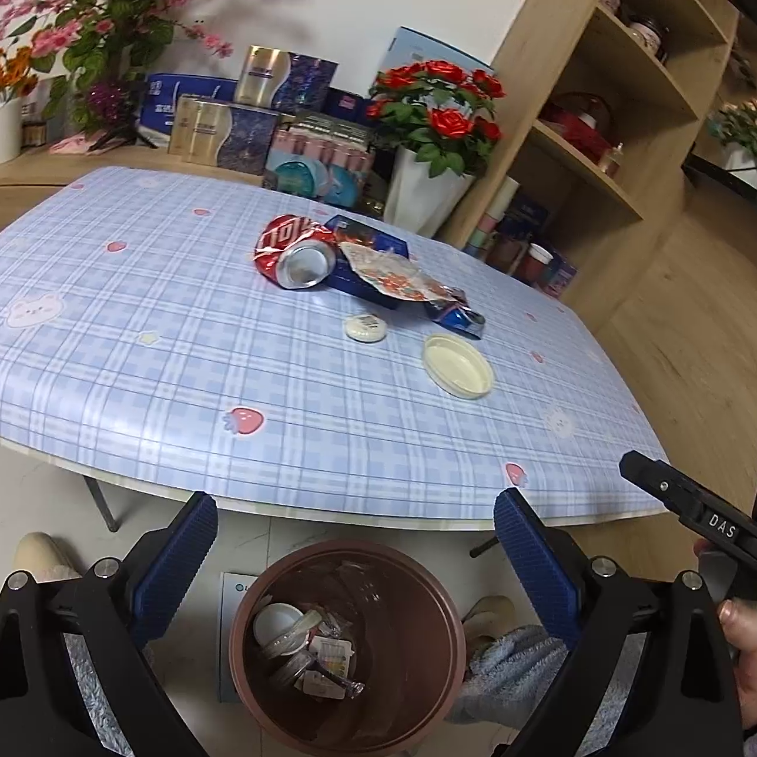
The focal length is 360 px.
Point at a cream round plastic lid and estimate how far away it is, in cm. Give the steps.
Position in the image: (455, 364)
Endpoints: (425, 339), (487, 393)
Apparent size = sqrt((487 - 425)^2 + (393 - 339)^2) = 82 px
True size ≈ 9.3 cm
Depth = focal length * true size / apparent size = 360 * 9.3 / 82 = 40.8 cm
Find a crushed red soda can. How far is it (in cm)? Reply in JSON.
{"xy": [295, 250], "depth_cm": 35.3}
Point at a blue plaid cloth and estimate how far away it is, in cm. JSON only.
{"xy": [115, 332], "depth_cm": 26.0}
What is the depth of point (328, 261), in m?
0.375
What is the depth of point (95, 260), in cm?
30.9
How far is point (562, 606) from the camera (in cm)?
6.1
